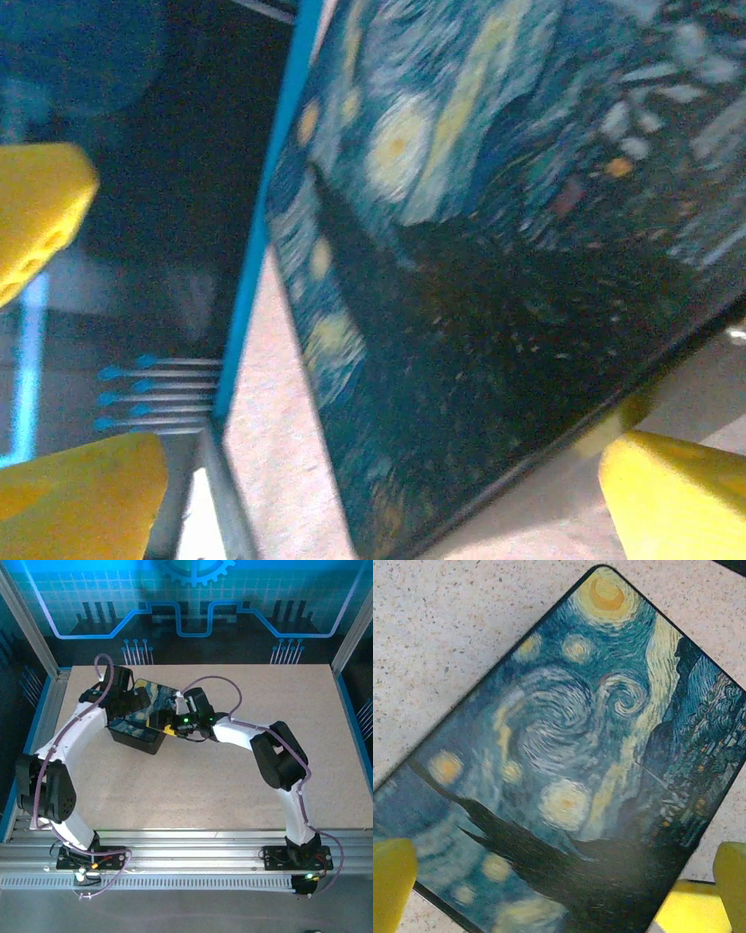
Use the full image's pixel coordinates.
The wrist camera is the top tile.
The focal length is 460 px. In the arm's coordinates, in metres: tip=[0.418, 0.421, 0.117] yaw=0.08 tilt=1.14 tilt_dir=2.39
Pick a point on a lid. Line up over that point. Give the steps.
Lid: at (501, 234)
Going straight down, the gripper lands at: (442, 449)
Offset right in the image ≈ 0.024 m
Offset up in the image ≈ 0.043 m
Image right, in the arm's axes = (cos(yaw), sin(yaw)) = (cos(0.08), sin(0.08)) = (0.997, 0.080)
Image up, in the arm's axes = (-sin(yaw), cos(yaw)) = (-0.080, 0.997)
Move = offset right * image right + offset up * image up = 0.024 * (0.997, 0.080) + 0.043 * (-0.080, 0.997) = (0.020, 0.045) m
Goal = tip + move = (0.418, 0.421) + (0.020, 0.045) = (0.438, 0.466) m
Length of the move = sqrt(0.020^2 + 0.045^2) = 0.049 m
Already lined up (within 0.02 m)? 0.049 >= 0.02, so no
